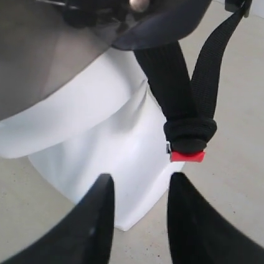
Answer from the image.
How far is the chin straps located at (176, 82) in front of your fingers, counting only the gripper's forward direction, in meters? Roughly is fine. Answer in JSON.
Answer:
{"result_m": 0.06}
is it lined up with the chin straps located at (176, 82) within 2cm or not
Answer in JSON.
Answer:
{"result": false}
